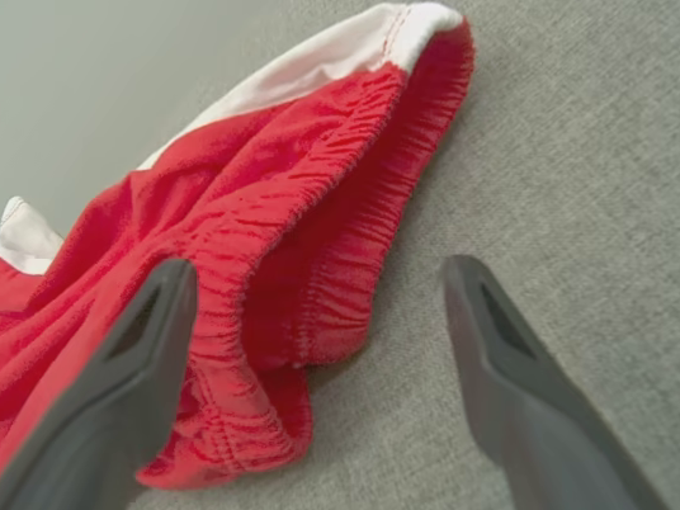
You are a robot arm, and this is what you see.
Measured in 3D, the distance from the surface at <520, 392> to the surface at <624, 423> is forty-two millimetres.
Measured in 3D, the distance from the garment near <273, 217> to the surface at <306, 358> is thirty-seven millimetres.
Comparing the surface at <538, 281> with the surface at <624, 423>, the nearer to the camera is the surface at <624, 423>.
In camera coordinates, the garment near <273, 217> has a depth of one hundred forty-two millimetres.
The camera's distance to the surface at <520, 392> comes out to seventy-eight millimetres.
